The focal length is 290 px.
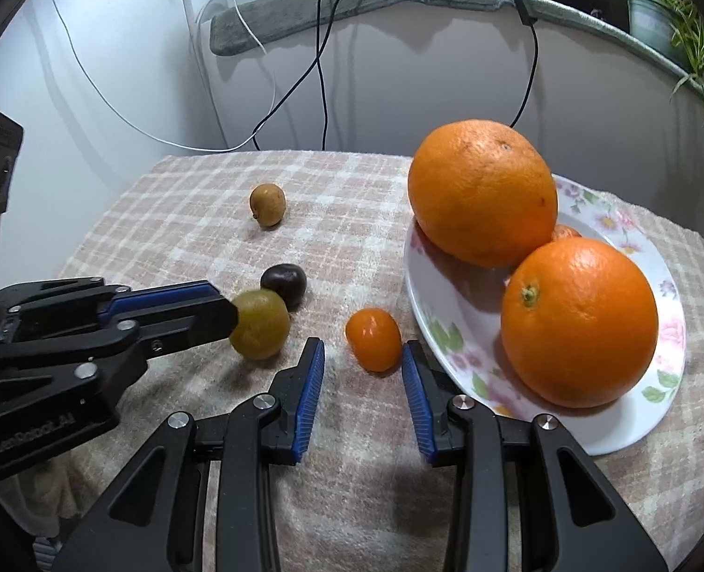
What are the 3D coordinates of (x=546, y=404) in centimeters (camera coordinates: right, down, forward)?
(7.4, 4.6, 8.5)

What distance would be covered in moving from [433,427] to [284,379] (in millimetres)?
52

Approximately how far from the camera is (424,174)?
108 millimetres

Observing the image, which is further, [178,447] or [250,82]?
[250,82]

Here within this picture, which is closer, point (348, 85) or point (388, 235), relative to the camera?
point (388, 235)

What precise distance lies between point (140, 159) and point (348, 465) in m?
0.452

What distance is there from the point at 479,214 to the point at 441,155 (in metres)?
0.028

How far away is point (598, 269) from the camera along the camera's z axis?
0.064 metres

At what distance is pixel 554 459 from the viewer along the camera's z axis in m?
0.049

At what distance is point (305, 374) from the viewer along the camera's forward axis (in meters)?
0.095

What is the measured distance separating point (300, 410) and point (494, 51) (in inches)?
15.97

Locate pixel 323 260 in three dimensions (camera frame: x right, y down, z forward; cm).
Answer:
(-1.7, -1.5, 17.4)

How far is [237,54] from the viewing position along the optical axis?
1.042 feet

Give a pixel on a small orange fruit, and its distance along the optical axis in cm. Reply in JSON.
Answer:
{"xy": [374, 339], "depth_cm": 11.9}

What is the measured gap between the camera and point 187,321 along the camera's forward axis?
0.308ft

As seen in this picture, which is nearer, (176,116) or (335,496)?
(335,496)

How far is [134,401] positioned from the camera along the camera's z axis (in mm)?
121

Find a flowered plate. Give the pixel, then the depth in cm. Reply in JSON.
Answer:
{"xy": [456, 353], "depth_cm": 9.9}

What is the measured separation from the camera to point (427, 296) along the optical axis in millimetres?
116
